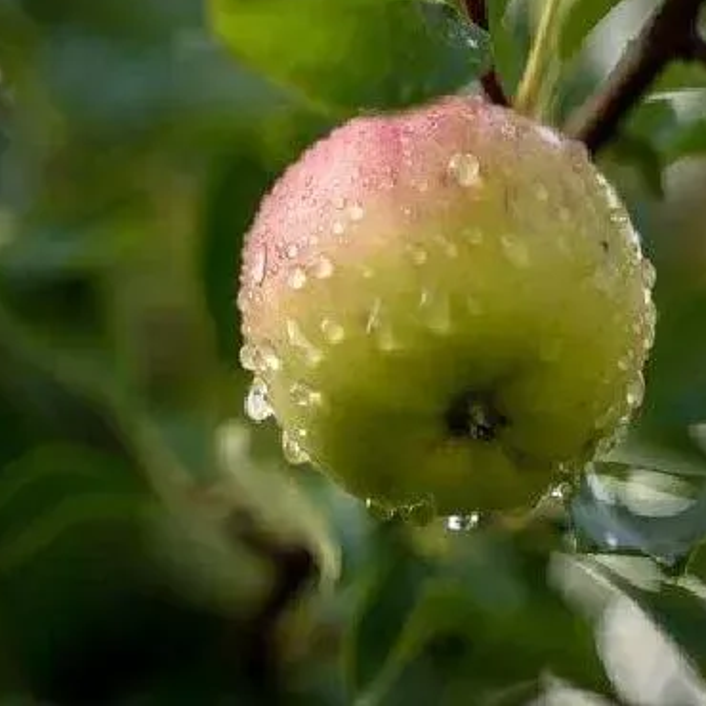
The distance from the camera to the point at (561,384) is 44.7 cm.
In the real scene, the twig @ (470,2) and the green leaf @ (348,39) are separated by 3.7 cm, point to point.
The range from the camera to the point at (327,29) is 46.1 cm.
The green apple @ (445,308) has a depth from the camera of 43.8 cm.
